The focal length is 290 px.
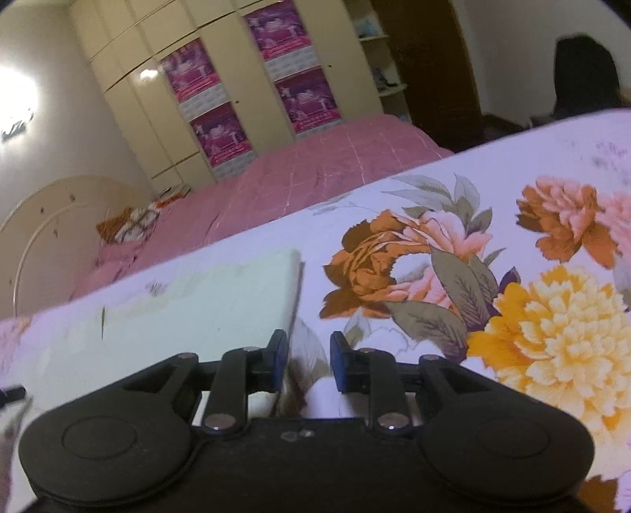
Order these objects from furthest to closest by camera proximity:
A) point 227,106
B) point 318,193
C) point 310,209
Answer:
point 227,106 → point 318,193 → point 310,209

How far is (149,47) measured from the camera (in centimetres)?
159.1

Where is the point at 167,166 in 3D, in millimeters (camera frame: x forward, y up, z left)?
(2233, 877, 1205)

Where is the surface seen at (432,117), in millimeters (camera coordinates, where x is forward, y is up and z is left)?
(2480, 1502, -1238)

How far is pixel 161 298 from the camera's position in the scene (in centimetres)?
29.2

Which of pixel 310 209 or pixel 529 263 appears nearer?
pixel 529 263

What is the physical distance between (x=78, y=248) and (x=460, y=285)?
1.900m

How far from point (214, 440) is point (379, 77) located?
9.281 ft

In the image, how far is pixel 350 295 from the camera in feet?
0.659

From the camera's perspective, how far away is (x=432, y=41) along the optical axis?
2.002 metres

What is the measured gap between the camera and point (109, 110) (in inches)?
72.38

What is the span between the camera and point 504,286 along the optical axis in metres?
0.152

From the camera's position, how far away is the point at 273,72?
1862mm

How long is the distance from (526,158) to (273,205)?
93.1 cm

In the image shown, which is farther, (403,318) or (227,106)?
(227,106)

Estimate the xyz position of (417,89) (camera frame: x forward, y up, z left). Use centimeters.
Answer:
(231.6, 171.4, -104.8)

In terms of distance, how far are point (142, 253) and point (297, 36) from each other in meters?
1.852

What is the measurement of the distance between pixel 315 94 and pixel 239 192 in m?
1.221

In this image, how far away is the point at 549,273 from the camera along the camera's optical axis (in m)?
0.141

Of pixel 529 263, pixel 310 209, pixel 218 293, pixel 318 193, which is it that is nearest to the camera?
pixel 529 263

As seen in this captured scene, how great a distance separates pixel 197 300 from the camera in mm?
261

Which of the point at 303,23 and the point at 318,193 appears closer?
the point at 318,193

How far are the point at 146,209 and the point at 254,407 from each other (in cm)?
204.8
